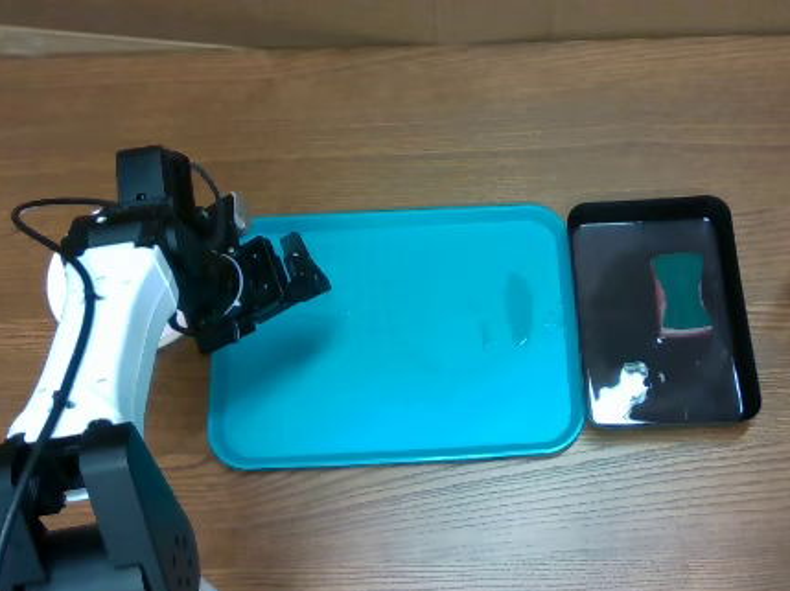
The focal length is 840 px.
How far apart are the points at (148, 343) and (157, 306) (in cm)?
3.4
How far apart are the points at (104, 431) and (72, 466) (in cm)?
3.9
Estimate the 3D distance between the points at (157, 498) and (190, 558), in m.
0.06
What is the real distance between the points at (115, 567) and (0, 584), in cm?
6.1
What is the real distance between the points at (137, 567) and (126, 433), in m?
0.08
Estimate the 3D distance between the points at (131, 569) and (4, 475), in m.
0.08
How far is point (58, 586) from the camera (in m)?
0.46
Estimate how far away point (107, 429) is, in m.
0.45
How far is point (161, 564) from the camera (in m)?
0.46
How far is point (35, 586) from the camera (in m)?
0.46
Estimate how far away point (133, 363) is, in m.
0.52
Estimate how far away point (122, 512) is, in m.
0.45
